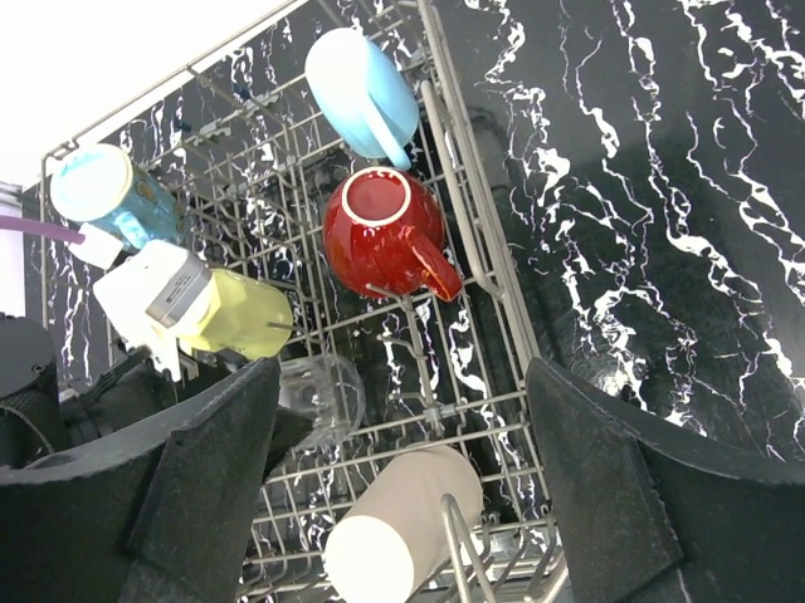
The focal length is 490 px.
With y growing downward, would a filter keeping objects whose y is greater than the y of the light blue mug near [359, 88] keep the cup?
Answer:
yes
If you scatter-plot the objects' pixel coordinates on matplotlib's default y-up axes without inverting them, which of the cup or the light blue mug is plotted lower?
Answer:
the light blue mug
